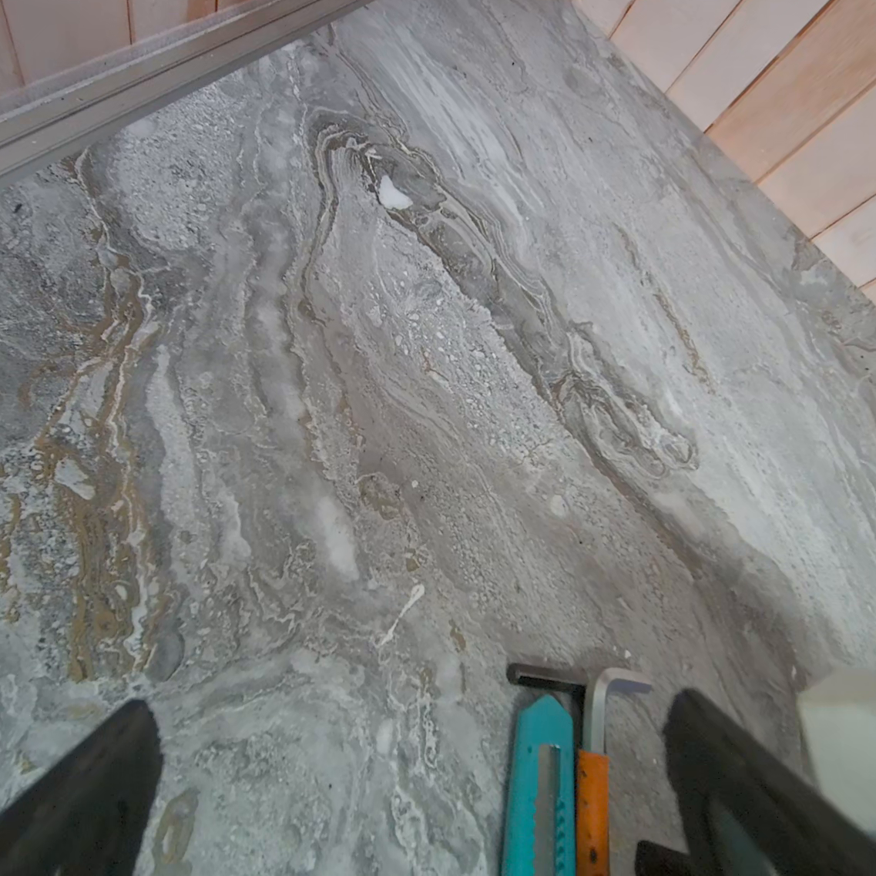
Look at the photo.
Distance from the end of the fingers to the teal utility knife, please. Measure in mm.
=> 142 millimeters
